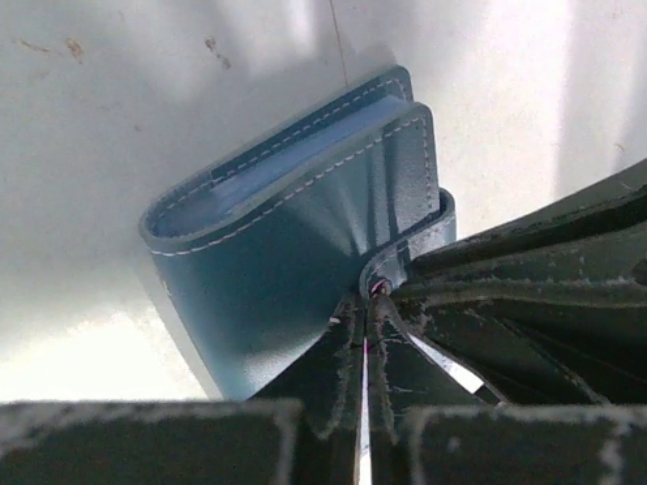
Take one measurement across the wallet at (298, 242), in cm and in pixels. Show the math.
Physical size: about 7.2 cm
Endpoints: (176, 310), (435, 167)
Apparent size = sqrt((435 - 176)^2 + (310 - 167)^2) = 296 px
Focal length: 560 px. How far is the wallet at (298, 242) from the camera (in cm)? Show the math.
Distance = focal length * physical size / apparent size = 560 * 7.2 / 296 = 13.6 cm
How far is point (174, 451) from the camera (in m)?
0.033
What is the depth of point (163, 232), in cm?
11.3
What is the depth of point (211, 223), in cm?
11.6
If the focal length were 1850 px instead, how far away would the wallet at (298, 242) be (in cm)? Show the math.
Distance = focal length * physical size / apparent size = 1850 * 7.2 / 296 = 45.0 cm
